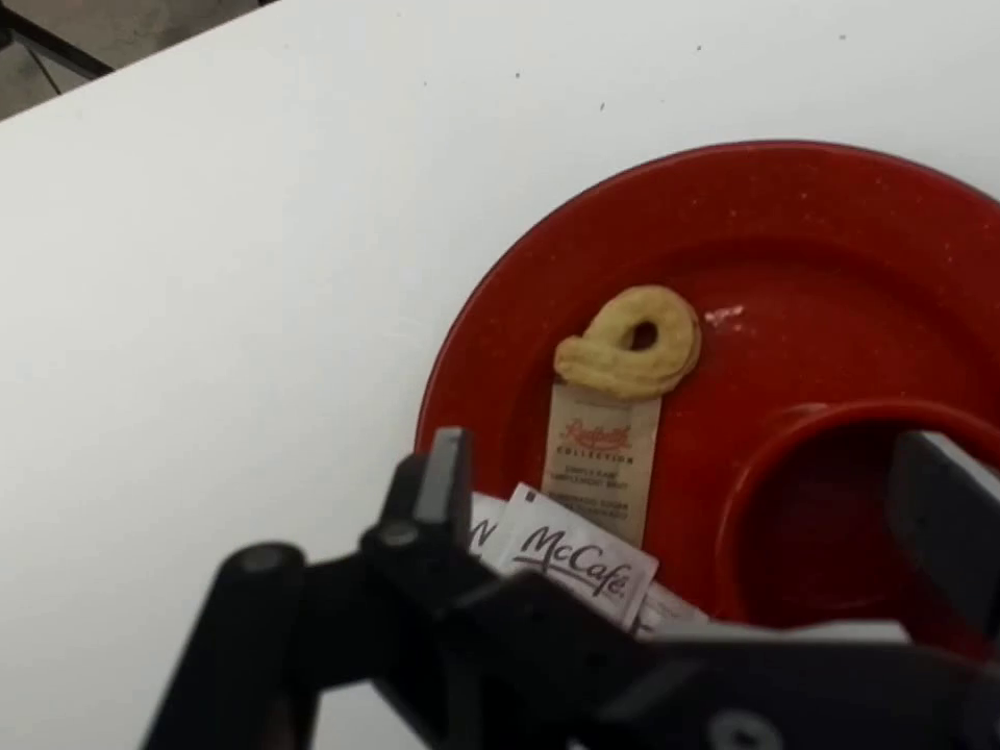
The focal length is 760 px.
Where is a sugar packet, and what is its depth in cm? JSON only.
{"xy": [553, 543], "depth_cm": 29.0}
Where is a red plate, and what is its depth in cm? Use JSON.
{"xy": [877, 290], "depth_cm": 28.0}
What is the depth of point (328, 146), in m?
0.32
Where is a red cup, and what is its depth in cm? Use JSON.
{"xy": [811, 560], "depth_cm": 29.2}
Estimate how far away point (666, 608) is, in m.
0.30
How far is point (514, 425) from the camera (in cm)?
29.6
